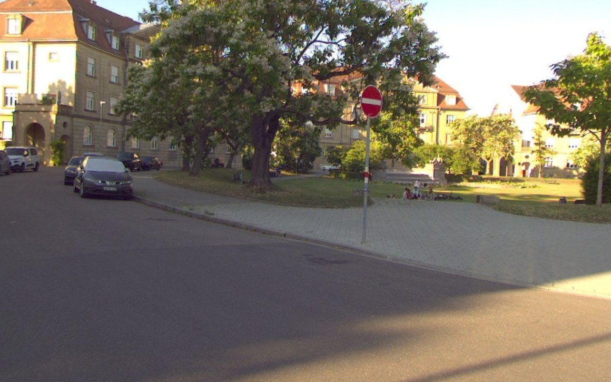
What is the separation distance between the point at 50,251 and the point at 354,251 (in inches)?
198

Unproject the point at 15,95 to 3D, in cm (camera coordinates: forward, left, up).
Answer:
(5743, 3389, 1068)

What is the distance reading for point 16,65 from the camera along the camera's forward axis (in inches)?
2428

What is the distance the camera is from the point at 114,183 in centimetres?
1739

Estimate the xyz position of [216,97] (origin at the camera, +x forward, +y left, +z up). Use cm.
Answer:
(2468, 433, 432)

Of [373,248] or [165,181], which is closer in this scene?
[373,248]

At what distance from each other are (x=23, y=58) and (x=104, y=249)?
5913 cm

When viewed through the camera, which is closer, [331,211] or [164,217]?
[164,217]

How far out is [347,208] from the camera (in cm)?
1557

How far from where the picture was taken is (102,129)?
6323 cm

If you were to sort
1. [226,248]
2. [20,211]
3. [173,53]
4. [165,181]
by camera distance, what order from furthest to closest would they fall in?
[165,181], [173,53], [20,211], [226,248]

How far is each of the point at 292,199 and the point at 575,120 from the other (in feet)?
36.0

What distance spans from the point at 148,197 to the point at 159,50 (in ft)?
15.7

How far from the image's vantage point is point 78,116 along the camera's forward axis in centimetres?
5785

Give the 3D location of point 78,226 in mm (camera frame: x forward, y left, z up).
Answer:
(9925, 4465, -686)

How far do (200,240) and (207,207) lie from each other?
18.4ft

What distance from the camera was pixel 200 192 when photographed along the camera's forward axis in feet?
64.9

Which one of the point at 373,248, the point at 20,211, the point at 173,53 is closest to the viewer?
the point at 373,248

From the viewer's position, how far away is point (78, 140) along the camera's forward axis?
58.1 m

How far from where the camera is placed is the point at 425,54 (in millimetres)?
17725

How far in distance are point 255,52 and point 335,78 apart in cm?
830

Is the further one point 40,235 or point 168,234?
point 168,234

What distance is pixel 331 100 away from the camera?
18692mm
